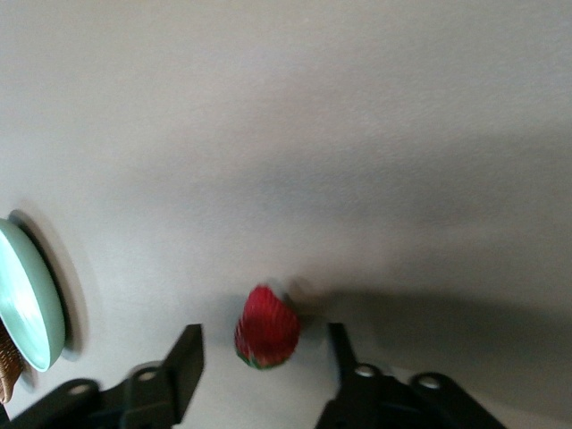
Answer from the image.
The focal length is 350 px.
Measured from the fingertips, the mint-green plate near <24, 319> is 429 millimetres away.
Seen from the camera, the red strawberry near <266, 334> lies at a depth of 156 millimetres.
Centering the tool tip on the red strawberry near <266, 334> calls for a sideways translation of 1 millimetre right.
